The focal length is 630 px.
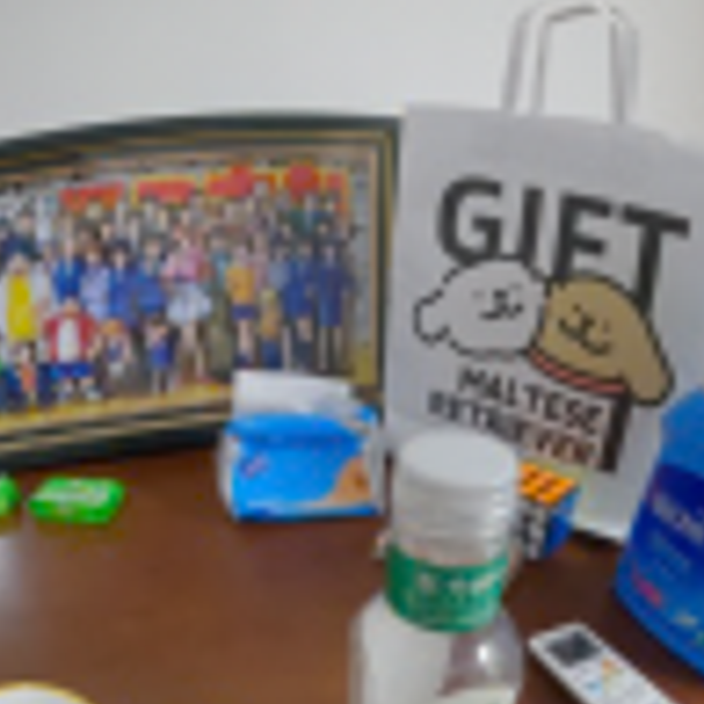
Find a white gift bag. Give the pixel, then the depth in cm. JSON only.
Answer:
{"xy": [569, 308], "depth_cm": 48.2}

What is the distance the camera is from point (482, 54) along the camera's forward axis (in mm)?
719

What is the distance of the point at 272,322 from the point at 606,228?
1.157 ft

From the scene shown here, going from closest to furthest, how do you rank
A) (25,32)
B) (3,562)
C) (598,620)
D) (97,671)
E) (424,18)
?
(97,671)
(598,620)
(3,562)
(25,32)
(424,18)

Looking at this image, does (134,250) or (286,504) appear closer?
(286,504)

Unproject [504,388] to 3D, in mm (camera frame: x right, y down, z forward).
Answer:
(129, 28, 531)

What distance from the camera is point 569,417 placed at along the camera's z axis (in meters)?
0.497

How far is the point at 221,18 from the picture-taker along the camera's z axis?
0.622 m

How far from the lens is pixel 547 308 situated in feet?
1.619

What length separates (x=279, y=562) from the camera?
46.6 cm

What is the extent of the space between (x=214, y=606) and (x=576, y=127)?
44.9 cm

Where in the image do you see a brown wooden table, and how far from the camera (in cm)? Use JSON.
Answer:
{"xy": [250, 671], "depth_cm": 35.5}

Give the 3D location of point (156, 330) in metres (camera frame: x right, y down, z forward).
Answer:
(-0.198, -0.028, 0.627)

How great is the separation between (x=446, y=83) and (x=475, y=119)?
256 mm

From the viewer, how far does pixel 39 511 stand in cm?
50.7

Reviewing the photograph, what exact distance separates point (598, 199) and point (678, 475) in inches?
8.45

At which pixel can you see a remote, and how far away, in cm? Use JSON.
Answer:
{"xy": [620, 700], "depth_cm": 30.4}

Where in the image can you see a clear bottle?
(439, 649)

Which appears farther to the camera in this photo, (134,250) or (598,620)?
(134,250)

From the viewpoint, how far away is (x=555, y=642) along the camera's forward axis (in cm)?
36.2

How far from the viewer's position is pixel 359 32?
0.672 meters
